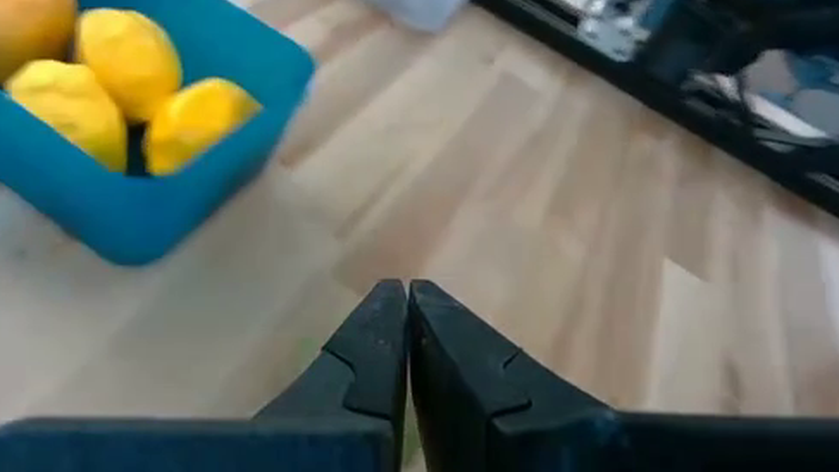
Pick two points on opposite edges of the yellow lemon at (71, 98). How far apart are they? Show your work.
True size ≈ 5.0 cm
Opposite edges: (26, 65), (126, 139)
Apparent size = √((126 - 26)² + (139 - 65)²) = 124 px
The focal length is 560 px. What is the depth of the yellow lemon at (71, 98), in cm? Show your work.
Distance = focal length × true size / apparent size = 560 × 5.0 / 124 = 22.6 cm
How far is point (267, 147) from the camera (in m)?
0.28
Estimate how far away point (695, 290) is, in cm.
36.2
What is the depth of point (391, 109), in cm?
38.4
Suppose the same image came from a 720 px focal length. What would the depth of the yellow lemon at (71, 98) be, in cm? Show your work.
Distance = focal length × true size / apparent size = 720 × 5.0 / 124 = 29.0 cm
